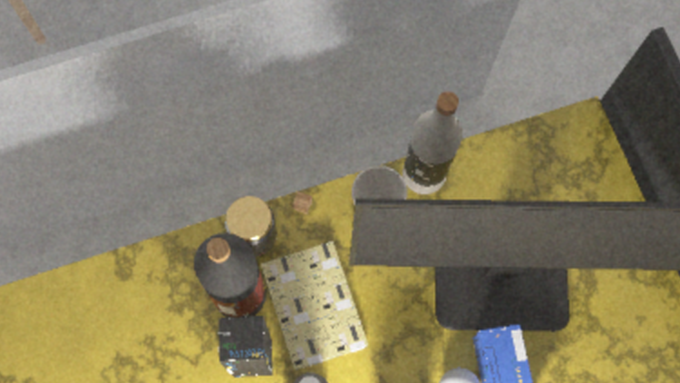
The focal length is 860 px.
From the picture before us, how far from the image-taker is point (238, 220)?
1.38 m

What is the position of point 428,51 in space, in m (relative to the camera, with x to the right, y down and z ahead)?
(0.191, -0.300, 1.894)

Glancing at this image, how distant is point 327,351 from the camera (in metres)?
1.39

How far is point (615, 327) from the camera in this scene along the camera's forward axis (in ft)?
4.71

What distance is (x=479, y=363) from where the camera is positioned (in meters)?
1.40

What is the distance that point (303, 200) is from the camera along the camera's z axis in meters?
1.47

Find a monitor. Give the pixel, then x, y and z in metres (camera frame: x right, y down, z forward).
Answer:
[535, 244], at (0.272, 0.074, 1.213)

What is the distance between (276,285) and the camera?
142.6cm

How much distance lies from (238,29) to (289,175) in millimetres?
681

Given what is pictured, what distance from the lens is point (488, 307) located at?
1.43 meters

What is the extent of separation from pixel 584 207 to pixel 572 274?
437 millimetres

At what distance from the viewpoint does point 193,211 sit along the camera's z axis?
84.12 inches

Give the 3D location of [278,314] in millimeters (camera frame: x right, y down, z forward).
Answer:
(-102, 204, 1411)

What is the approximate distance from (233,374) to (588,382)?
1.891ft
